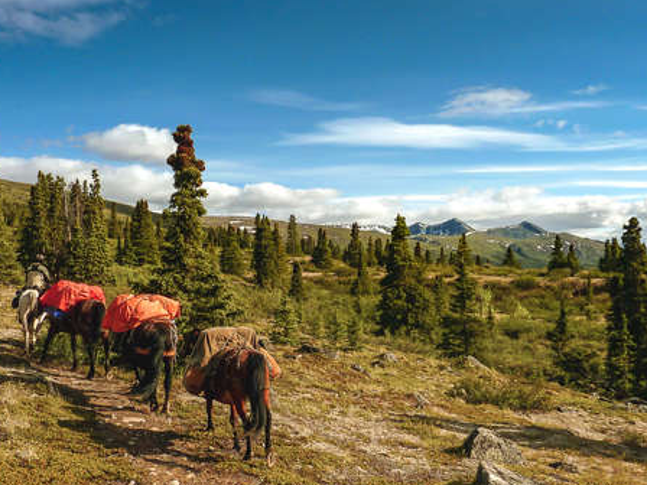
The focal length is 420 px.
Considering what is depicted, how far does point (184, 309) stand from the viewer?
49.4 feet

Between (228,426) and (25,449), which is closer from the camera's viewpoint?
(25,449)

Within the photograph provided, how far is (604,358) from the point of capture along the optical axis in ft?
101

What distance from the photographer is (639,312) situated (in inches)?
1315

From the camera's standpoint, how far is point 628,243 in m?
38.7

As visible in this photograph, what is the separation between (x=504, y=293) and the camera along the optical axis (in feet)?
217

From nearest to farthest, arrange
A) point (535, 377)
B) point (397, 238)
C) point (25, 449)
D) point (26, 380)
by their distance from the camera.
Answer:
point (25, 449), point (26, 380), point (535, 377), point (397, 238)

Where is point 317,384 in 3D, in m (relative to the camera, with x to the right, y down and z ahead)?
(-0.25, 5.69, 17.13)

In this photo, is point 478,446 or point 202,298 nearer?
point 478,446

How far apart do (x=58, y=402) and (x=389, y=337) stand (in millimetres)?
27558

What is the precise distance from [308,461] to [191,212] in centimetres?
1042

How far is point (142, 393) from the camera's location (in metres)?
9.97

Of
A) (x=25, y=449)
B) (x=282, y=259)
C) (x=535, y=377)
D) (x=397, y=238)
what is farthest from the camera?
(x=282, y=259)

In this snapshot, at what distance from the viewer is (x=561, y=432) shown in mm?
15894

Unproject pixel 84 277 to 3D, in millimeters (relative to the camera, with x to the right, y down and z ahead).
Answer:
(-17603, 2597, 31614)

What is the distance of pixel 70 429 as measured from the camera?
855cm

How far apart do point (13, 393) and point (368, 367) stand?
16.3m

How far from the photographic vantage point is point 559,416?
18481mm

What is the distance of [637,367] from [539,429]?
1763 cm

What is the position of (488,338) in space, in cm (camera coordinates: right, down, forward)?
(1417, 821, 3621)

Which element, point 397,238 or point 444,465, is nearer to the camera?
point 444,465

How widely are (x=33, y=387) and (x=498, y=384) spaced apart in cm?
2047

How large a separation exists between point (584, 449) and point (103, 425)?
14.2m
